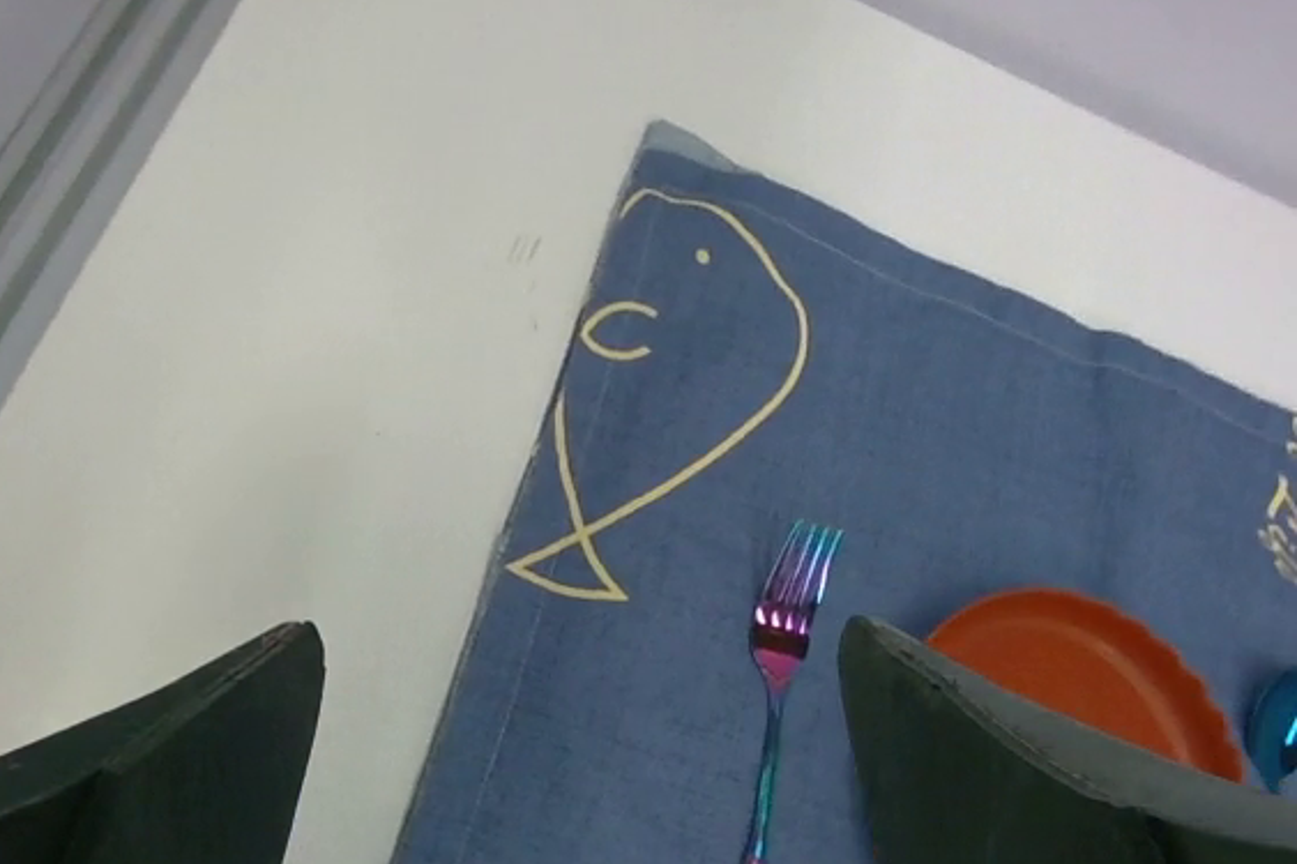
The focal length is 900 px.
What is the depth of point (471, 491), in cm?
36.9
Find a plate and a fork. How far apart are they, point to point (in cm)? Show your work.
Plate: pixel (1058, 648), depth ≈ 40.6 cm
Fork: pixel (793, 590), depth ≈ 38.6 cm
Offset in the image plane ≈ 12.9 cm
Depth offset = 40.6 − 38.6 = 2.0 cm
Straight-line distance = √(offset in the image plane² + depth offset²) = √(12.9² + 2.0²) = 13.1 cm
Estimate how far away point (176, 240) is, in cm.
37.3
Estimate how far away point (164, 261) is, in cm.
36.9
